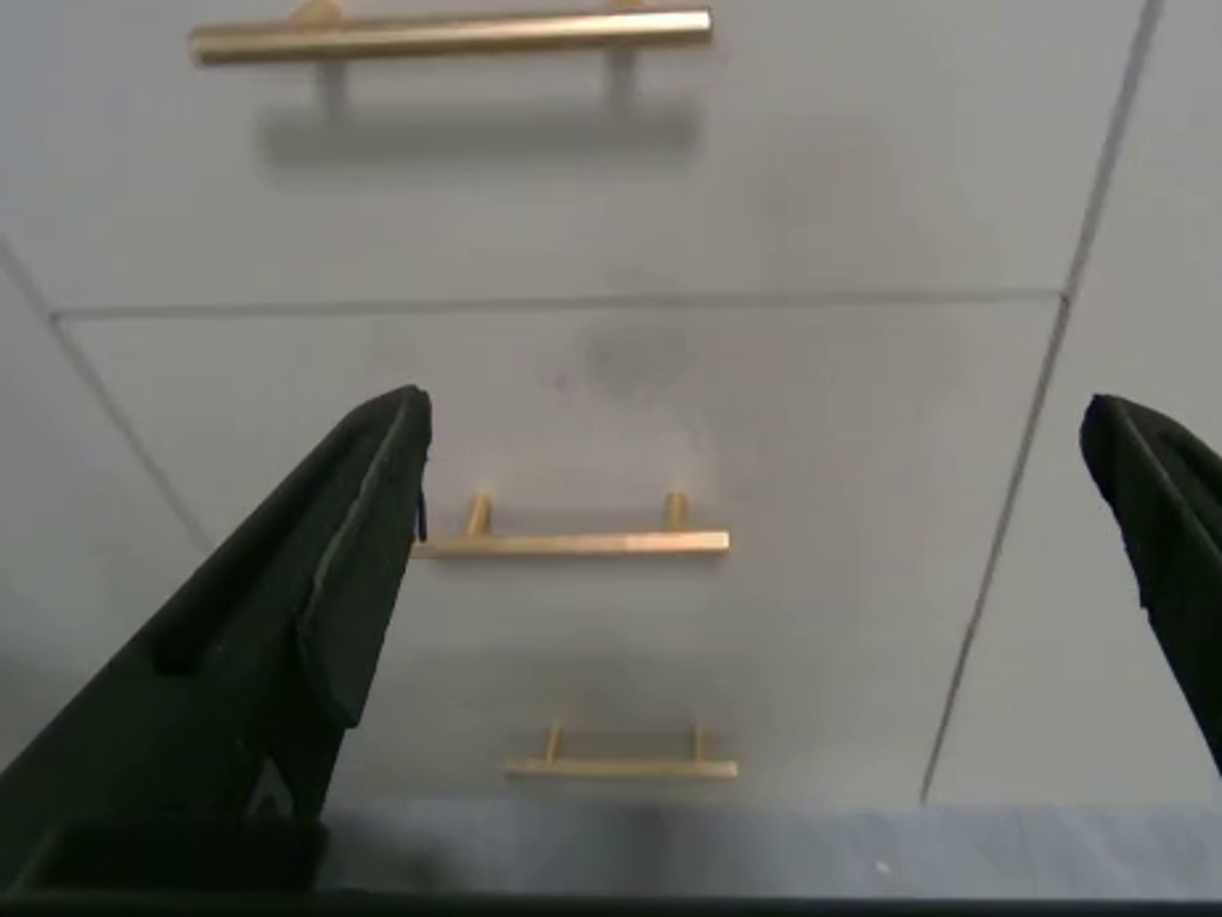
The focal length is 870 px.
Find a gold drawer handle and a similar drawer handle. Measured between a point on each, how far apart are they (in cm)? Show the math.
Gold drawer handle: at (669, 541), depth ~ 42.0 cm
Similar drawer handle: at (316, 38), depth ~ 25.0 cm
Difference in the image plane ~ 19.3 cm
Depth difference = 42.0 - 25.0 = 17.0 cm
Distance = sqrt(difference in the image plane**2 + depth difference**2) = sqrt(19.3**2 + 17.0**2) = 25.7 cm
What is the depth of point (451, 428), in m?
0.400
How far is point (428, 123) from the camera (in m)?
0.298
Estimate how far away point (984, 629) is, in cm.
54.4
